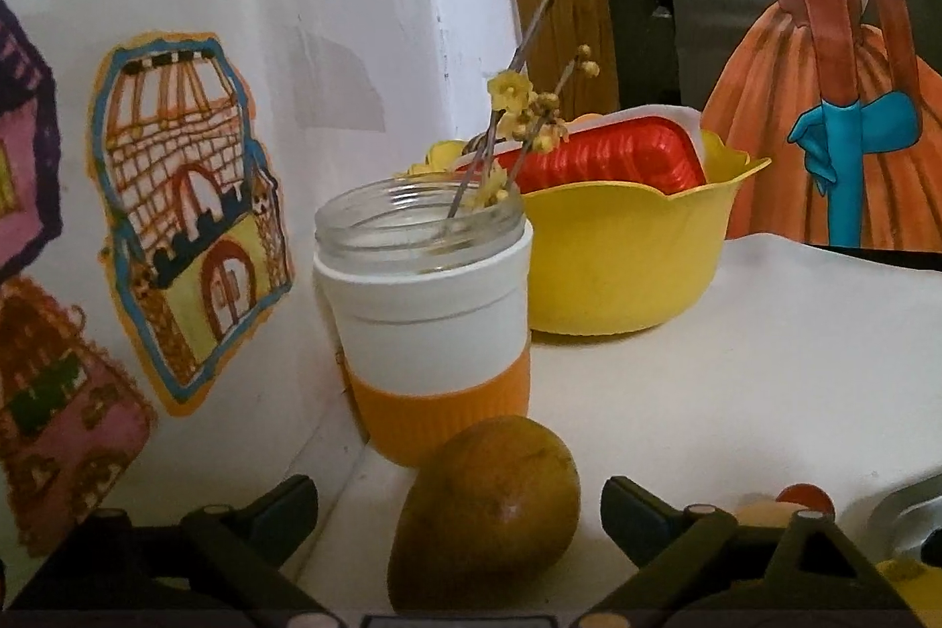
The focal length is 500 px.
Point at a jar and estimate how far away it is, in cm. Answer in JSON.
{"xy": [426, 294], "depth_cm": 16.0}
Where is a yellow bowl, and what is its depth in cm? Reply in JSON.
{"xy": [623, 257], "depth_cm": 21.7}
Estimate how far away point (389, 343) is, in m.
0.171
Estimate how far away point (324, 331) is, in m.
0.195
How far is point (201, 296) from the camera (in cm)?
12.2
